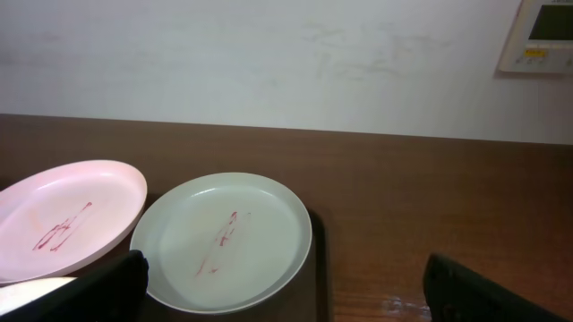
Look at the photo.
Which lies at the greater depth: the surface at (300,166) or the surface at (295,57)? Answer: the surface at (295,57)
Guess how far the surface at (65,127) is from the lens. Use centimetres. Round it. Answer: about 61 cm
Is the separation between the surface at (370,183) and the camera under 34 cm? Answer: no
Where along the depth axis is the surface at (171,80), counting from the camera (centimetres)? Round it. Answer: about 61 cm
